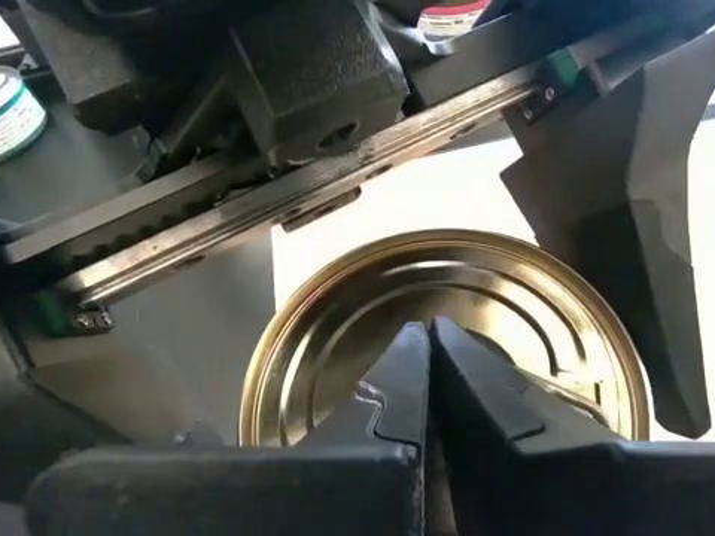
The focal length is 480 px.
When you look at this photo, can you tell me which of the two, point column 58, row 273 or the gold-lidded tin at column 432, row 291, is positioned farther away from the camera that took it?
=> the gold-lidded tin at column 432, row 291
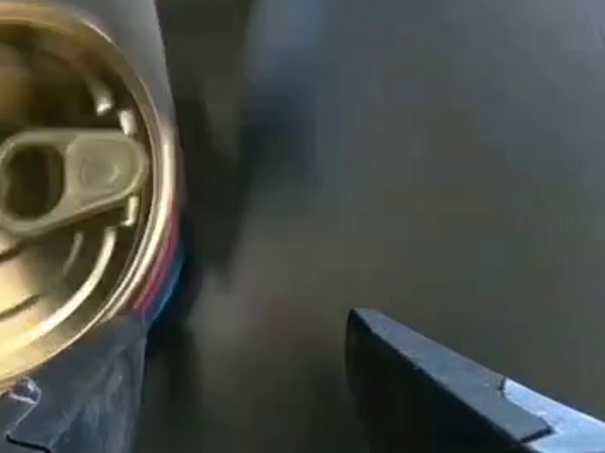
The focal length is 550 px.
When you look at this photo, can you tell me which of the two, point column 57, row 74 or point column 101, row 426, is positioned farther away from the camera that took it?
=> point column 57, row 74
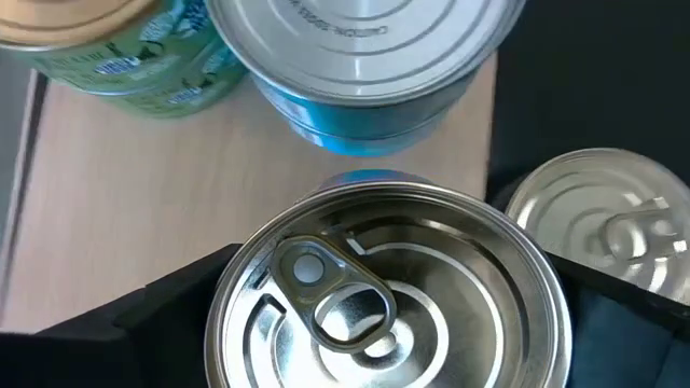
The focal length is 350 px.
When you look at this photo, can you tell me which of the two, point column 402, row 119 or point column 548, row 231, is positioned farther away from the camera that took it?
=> point column 548, row 231
